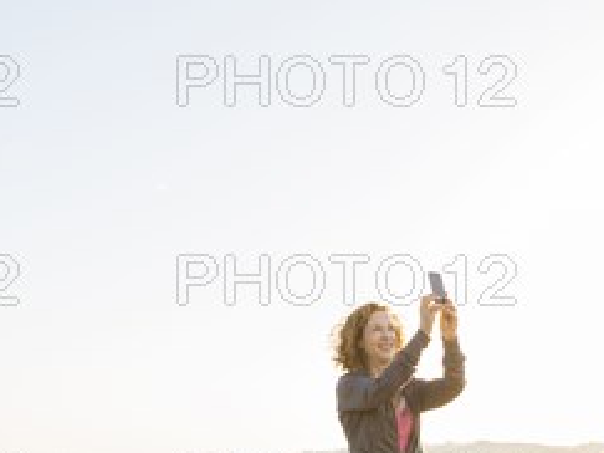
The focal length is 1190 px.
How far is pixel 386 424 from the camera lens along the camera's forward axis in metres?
4.51

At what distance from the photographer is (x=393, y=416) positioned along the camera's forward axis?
14.9 ft

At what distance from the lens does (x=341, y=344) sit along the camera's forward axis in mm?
4798

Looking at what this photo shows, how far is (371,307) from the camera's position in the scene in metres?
4.74

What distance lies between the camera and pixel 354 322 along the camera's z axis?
4748 mm

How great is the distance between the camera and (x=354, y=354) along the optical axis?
4774 mm
